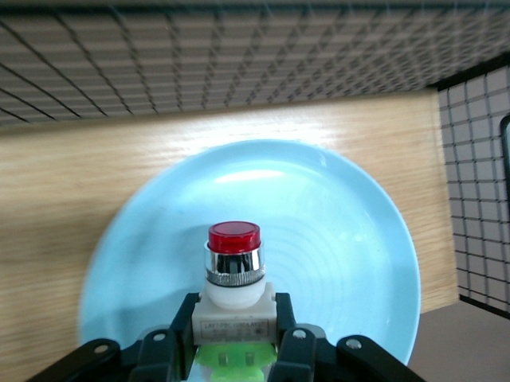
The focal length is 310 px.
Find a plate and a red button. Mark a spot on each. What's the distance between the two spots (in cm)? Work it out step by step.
Plate: at (339, 248), depth ≈ 22.6 cm
Red button: at (231, 238), depth ≈ 13.3 cm
Offset in the image plane ≈ 7.4 cm
Depth offset = 22.6 - 13.3 = 9.3 cm
Straight-line distance = sqrt(offset in the image plane^2 + depth offset^2) = sqrt(7.4^2 + 9.3^2) = 11.9 cm
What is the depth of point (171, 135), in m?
0.213
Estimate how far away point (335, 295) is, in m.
0.226
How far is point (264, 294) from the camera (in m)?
0.149
